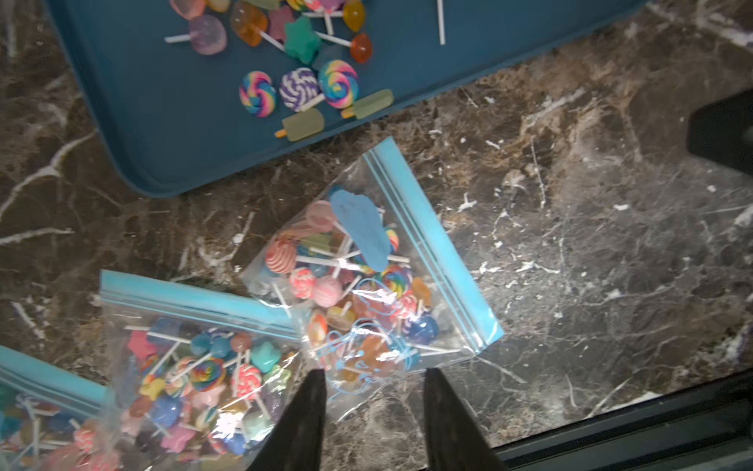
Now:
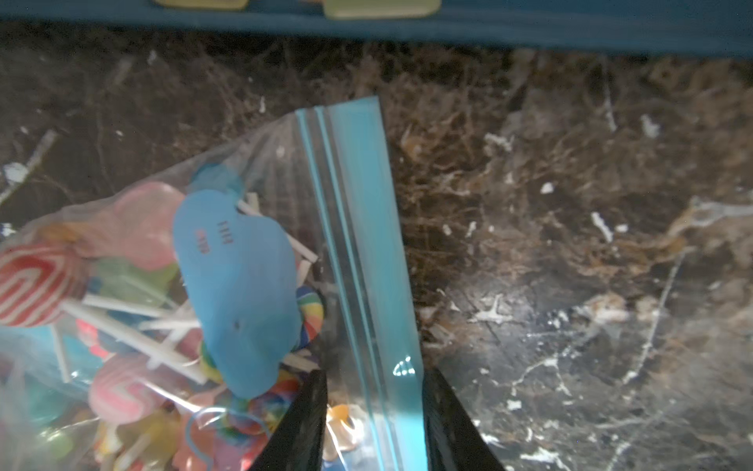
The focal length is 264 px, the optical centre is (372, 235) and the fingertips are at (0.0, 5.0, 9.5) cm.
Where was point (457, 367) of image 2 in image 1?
[462, 237]
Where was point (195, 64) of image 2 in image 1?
[307, 157]
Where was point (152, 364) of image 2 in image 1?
[335, 274]
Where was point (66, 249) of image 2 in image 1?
[287, 241]
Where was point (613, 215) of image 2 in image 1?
[495, 138]
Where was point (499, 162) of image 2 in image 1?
[439, 139]
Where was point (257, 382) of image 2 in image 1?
[379, 265]
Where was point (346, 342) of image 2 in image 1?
[411, 245]
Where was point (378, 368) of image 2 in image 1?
[431, 253]
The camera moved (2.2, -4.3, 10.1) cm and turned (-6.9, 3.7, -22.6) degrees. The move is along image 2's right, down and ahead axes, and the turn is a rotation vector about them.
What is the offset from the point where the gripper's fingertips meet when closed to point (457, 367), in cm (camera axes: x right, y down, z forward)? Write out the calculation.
In image 1: (462, 237)
Lens distortion: small
Corrected for the turn = (462, 237) rotated by (6.9, -3.7, 22.6) degrees = (442, 237)
Parallax in y = 237 - 367 = -130 px
Pixels from centre = 237 - 235 = 2 px
Depth = (focal length · move down - pixels from centre · move ahead) / parallax = (264 · (-4.3) - 2 · 10.1) / (-130) = (-1135.2 - 20.2) / (-130) = -1155.4 / (-130) = 8.9 cm
Right of the camera ≈ 2.9 cm
Down from the camera ≈ 4.2 cm
Offset = (right, down, depth) - fingertips = (2.9, 4.2, 8.9) - (0.0, 5.0, 9.5) = (2.9, -0.8, -0.6) cm
Would closing now pinch that exact spot? maybe
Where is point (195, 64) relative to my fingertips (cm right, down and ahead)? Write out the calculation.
In image 1: (307, 157)
Lens distortion: small
Corrected for the turn = (307, 157) rotated by (6.9, -3.7, 22.6) degrees = (329, 96)
Parallax in x = 329 - 195 = 134 px
Pixels from centre = 329 - 372 = -43 px
Depth = (focal length · move right - pixels from centre · move ahead) / parallax = (264 · 2.2 - (-43) · 10.1) / 134 = (580.8 - (-434.3)) / 134 = 1015.1 / 134 = 7.6 cm
Right of the camera ≈ -5.1 cm
Down from the camera ≈ -4.6 cm
Offset = (right, down, depth) - fingertips = (-5.1, -4.6, 7.6) - (0.0, 5.0, 9.5) = (-5.1, -9.6, -1.9) cm
Would closing now pinch that exact spot? no
